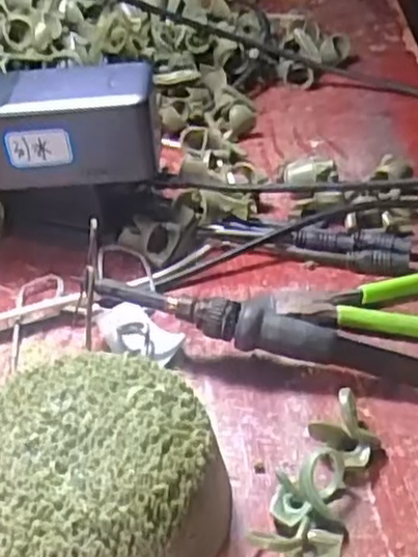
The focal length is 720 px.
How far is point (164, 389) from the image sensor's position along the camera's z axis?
11.11 inches

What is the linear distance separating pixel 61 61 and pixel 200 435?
13.82 inches

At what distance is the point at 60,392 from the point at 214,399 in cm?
8.3

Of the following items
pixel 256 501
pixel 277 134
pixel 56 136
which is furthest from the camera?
pixel 277 134

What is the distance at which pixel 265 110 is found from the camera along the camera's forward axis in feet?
1.904

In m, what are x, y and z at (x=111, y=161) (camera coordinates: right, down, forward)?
(-0.052, -0.063, 0.390)

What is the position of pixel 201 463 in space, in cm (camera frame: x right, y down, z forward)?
(-0.3, 6.7, 25.9)

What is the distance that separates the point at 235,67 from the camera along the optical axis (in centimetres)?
58.8

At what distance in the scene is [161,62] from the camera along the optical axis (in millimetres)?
584

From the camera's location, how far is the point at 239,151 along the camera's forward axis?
1.690 ft

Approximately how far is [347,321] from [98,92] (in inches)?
6.96

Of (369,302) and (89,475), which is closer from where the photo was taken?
(89,475)

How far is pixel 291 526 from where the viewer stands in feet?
0.893

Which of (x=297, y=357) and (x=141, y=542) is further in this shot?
(x=297, y=357)

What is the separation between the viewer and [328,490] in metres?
0.292

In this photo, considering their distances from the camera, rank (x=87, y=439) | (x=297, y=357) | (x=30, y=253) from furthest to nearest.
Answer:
(x=30, y=253) → (x=297, y=357) → (x=87, y=439)

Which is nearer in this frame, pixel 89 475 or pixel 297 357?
pixel 89 475

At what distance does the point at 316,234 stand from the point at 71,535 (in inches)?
9.38

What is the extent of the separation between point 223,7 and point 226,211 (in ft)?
0.779

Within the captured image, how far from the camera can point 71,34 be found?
55.8cm

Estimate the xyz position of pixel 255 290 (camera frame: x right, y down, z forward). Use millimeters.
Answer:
(26, 7, 399)

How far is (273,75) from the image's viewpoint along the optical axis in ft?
2.068

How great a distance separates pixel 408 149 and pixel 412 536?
308 mm
